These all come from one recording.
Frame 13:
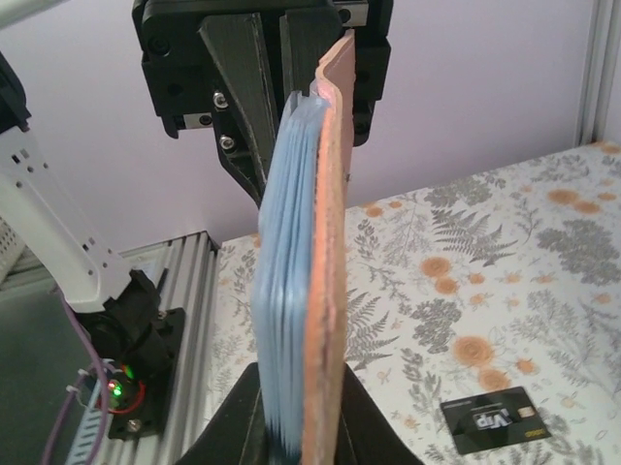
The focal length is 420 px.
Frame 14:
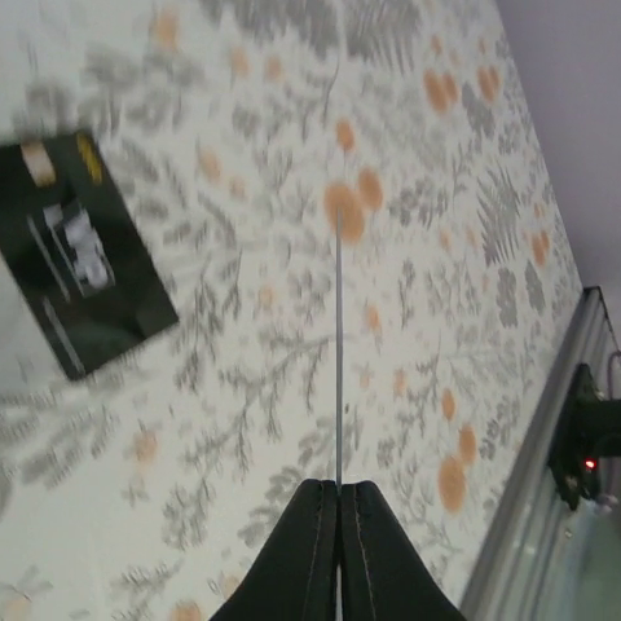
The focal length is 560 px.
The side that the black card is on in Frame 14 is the left.
